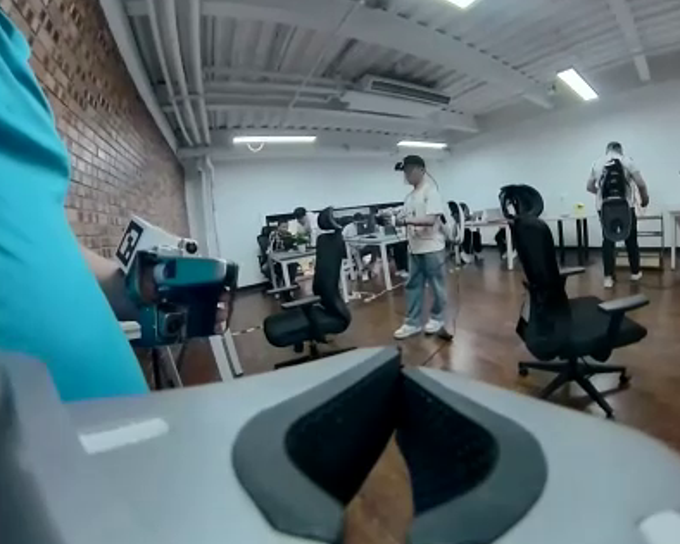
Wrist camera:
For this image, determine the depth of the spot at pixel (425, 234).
around 1.93 metres
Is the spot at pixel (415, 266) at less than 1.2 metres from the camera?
no
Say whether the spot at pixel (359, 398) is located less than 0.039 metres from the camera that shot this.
no
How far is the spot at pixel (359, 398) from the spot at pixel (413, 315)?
around 2.25 metres
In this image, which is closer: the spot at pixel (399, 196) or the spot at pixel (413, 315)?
the spot at pixel (413, 315)
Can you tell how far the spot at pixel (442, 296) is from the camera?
around 2.04 metres
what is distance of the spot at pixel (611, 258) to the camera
around 1.81 metres
